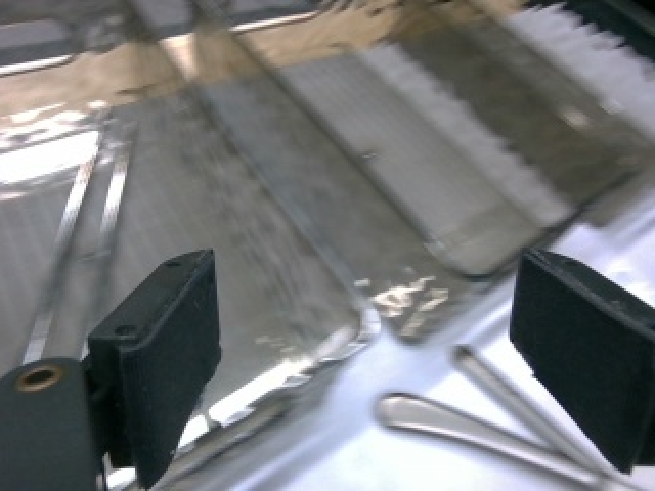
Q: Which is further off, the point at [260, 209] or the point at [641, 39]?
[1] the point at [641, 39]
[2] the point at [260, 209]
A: 1
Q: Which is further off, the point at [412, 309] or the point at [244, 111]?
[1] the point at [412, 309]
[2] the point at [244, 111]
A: 2
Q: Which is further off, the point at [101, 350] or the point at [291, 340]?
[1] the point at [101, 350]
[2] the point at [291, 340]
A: 2
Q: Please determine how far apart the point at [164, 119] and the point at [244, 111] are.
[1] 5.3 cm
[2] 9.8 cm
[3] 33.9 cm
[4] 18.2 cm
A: 1
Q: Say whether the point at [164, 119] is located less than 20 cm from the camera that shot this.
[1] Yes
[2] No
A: 2
